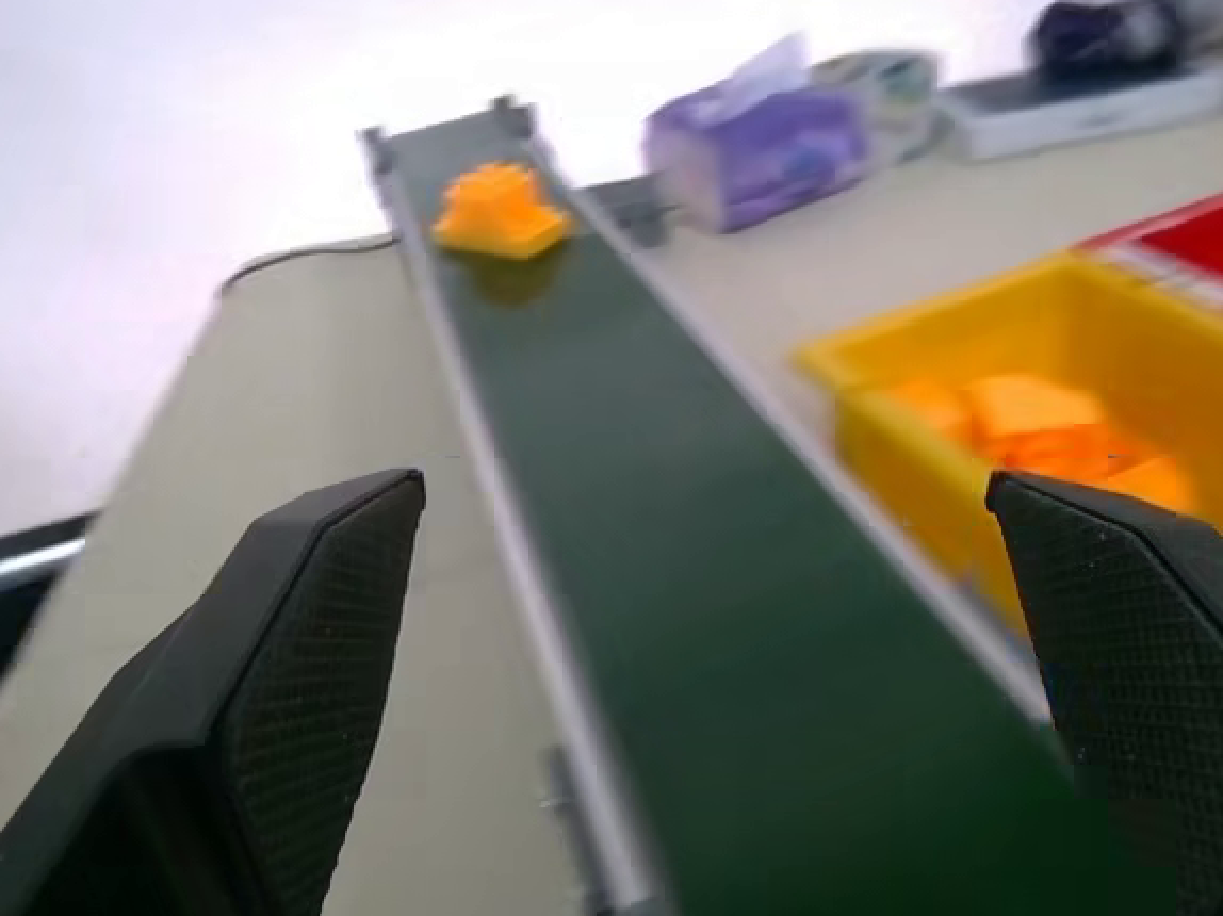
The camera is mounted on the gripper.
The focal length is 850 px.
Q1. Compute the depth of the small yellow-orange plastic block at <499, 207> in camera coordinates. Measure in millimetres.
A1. Estimated at 395mm.

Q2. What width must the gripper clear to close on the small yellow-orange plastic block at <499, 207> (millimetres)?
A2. About 64mm, judging by the image.

